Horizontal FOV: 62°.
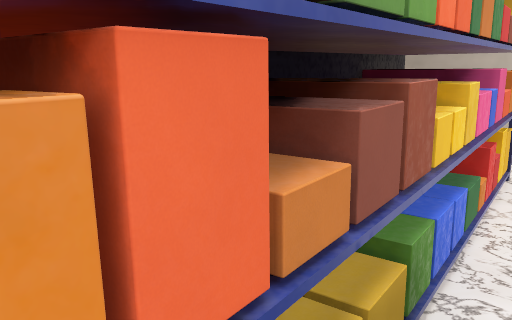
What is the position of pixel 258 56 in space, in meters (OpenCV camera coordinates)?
(0.004, -0.173, 0.718)

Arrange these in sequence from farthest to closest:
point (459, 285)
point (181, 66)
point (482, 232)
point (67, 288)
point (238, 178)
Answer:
point (482, 232)
point (459, 285)
point (238, 178)
point (181, 66)
point (67, 288)

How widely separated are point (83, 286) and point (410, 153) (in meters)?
1.235

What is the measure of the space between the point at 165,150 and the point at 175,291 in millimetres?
209

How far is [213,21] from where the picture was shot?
0.824 metres

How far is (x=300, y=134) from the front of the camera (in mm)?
1213

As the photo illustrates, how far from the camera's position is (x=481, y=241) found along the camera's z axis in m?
2.694

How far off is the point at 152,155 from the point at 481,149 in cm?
303.9

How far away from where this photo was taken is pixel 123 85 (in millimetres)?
511

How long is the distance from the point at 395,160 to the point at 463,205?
4.274 feet

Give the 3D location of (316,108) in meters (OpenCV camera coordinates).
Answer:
(0.165, -0.140, 1.171)

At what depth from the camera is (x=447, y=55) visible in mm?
7317

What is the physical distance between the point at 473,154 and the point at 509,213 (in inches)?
21.52

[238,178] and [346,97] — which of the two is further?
[346,97]

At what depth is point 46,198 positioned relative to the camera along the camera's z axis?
1.478 ft

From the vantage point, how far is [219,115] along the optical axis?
656 millimetres

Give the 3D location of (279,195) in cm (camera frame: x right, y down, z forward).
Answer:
(4.6, 7.0, 84.2)

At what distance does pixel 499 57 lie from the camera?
22.544 feet

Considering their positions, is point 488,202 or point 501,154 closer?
point 488,202

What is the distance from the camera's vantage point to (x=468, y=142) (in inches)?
91.01

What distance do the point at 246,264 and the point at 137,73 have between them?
395mm

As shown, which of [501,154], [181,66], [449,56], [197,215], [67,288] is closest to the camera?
[67,288]

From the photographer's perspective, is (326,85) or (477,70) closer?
(326,85)
